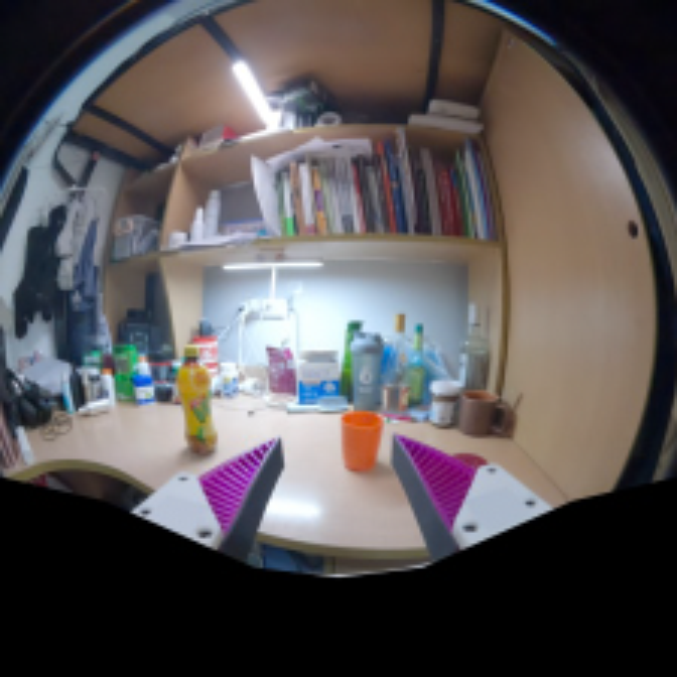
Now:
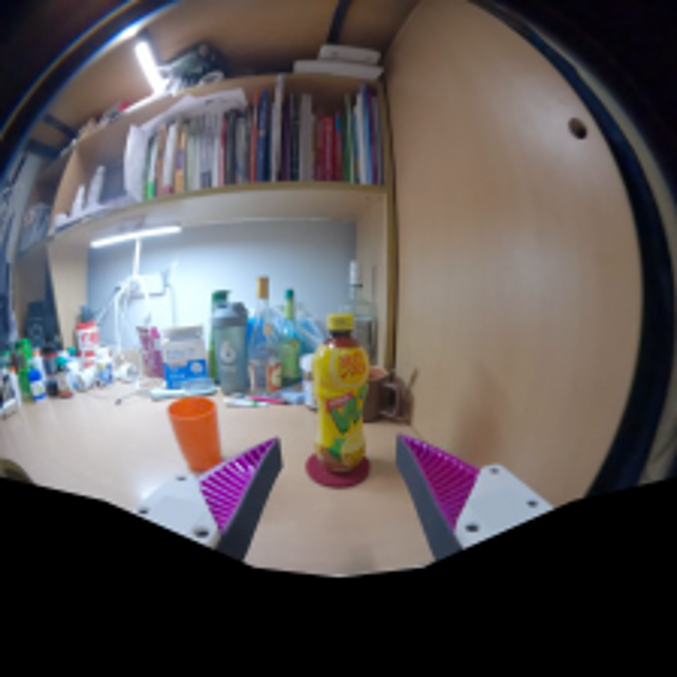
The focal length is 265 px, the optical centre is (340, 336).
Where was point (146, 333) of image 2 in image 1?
[278, 353]
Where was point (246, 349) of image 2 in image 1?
[380, 373]
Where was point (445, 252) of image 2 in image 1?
[549, 305]
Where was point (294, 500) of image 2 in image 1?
hidden
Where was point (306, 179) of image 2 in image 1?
[437, 233]
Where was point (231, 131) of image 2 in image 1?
[363, 178]
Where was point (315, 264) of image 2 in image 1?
[430, 300]
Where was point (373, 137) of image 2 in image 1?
[485, 195]
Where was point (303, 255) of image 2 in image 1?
[420, 291]
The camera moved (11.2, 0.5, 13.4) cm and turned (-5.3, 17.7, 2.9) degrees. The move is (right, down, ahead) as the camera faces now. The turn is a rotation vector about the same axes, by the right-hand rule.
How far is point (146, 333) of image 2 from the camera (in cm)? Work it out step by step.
Same point in image 1: (278, 353)
Lens distortion: too large to triangulate
Depth by eye ≈ 60.3 cm
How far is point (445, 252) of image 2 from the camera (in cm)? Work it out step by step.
Same point in image 1: (549, 305)
Lens distortion: too large to triangulate
Depth by eye ≈ 35.0 cm
